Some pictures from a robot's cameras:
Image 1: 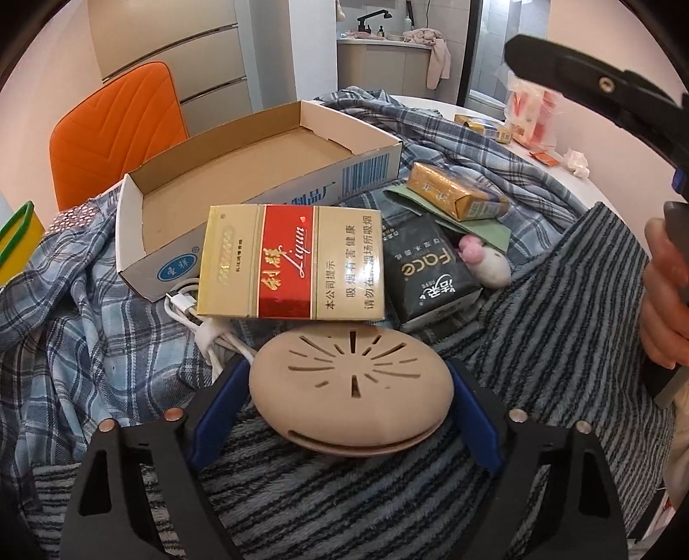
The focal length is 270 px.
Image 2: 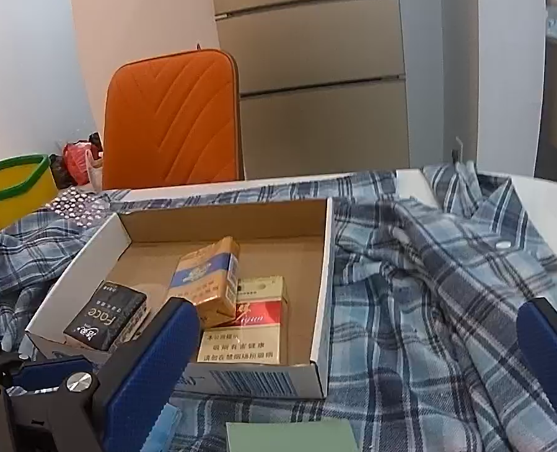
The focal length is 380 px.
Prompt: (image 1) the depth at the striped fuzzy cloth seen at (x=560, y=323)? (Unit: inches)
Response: 4.0 inches

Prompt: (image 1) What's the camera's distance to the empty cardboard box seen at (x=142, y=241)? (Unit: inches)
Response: 7.7 inches

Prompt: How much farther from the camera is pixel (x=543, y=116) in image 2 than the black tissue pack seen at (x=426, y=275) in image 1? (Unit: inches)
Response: 38.5 inches

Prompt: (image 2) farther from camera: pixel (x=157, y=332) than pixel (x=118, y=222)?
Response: no

